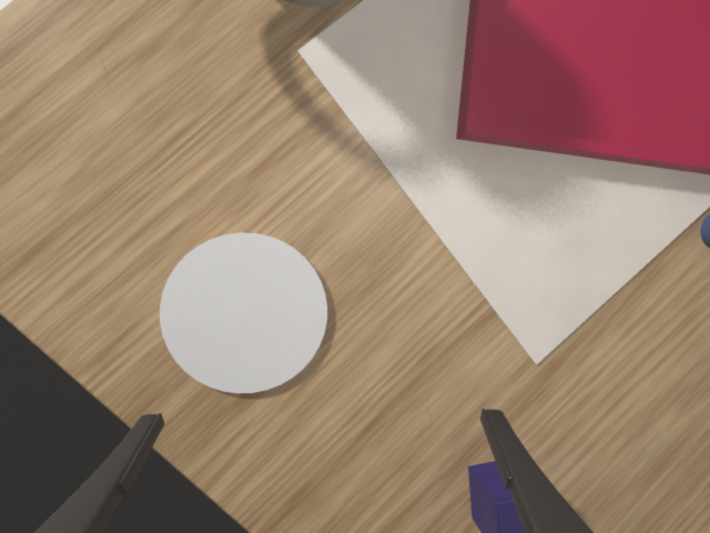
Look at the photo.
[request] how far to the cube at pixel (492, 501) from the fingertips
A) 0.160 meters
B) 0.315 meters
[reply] A)
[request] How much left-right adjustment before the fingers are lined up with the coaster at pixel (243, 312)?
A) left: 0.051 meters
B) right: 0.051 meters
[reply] A)
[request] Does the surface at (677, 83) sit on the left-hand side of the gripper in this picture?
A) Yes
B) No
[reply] B)
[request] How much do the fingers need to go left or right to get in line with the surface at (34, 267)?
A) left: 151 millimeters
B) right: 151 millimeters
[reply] A)
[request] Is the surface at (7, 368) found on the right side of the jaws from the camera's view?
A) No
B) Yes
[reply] A)
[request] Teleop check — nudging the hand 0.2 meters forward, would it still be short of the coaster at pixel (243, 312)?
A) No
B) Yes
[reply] A)
